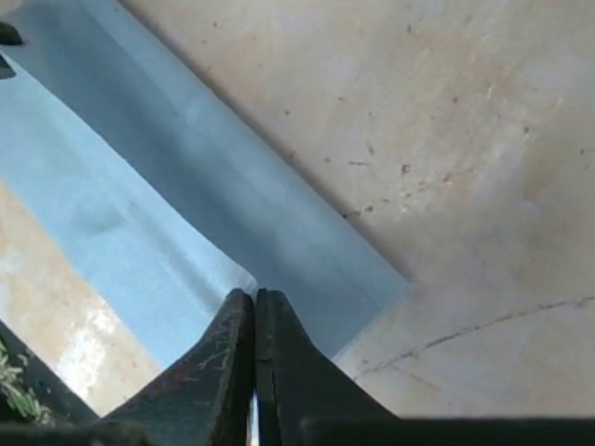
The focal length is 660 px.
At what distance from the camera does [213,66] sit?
0.554ft

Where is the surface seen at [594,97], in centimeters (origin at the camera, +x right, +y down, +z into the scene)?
(5.9, -2.5, 13.4)

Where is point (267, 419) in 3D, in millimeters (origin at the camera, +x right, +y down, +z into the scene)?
(-4, 24, 83)

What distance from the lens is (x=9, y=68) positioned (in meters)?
0.169

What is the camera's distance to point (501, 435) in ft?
0.113

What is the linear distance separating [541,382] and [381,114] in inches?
2.74

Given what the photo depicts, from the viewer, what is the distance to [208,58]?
16.9 cm

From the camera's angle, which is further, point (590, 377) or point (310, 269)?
point (310, 269)

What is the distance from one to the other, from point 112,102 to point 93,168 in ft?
0.067

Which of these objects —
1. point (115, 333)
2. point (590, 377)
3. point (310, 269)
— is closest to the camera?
point (590, 377)

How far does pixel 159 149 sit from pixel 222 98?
0.023 metres

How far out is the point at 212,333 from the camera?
11.5 centimetres

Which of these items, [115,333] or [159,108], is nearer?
[159,108]

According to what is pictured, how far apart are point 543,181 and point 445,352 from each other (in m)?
0.045

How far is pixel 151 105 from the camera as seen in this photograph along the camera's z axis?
17.7 centimetres

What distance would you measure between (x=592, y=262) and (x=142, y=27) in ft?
0.408

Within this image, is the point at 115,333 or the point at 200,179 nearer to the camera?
the point at 200,179

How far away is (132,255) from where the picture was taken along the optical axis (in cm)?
18.9

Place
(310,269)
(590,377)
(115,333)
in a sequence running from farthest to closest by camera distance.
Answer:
(115,333) > (310,269) > (590,377)

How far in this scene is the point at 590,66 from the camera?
0.133 metres

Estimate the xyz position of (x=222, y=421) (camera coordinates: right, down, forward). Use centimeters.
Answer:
(-0.9, 2.4, 7.9)

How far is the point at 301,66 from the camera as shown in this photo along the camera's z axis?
0.521ft

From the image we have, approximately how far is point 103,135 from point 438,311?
0.328 ft
